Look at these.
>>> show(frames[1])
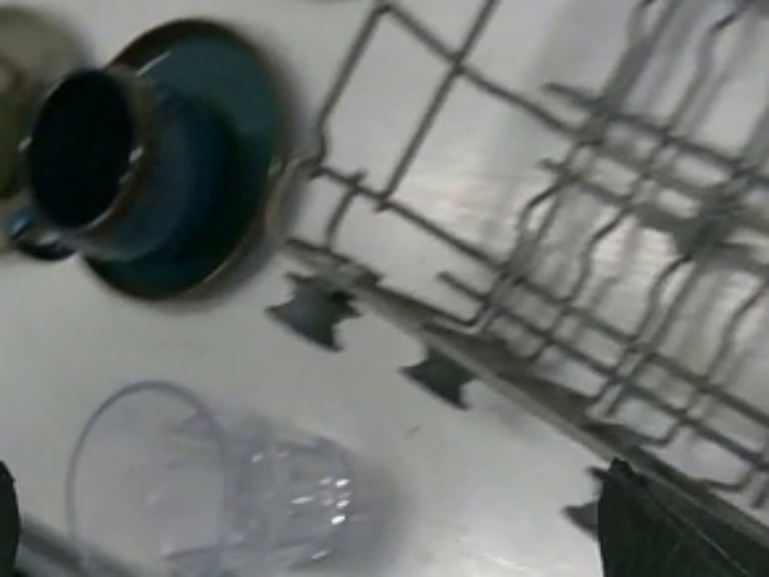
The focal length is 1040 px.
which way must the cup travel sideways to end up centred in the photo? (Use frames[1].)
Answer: right
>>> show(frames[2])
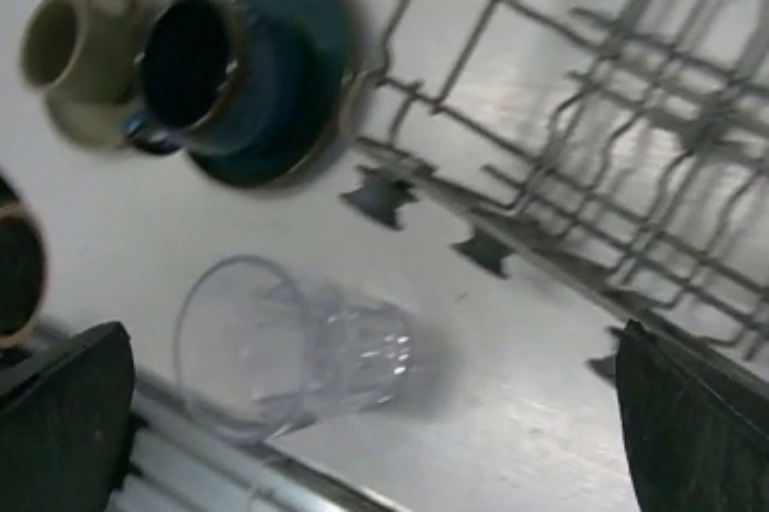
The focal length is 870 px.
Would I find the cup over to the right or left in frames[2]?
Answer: left
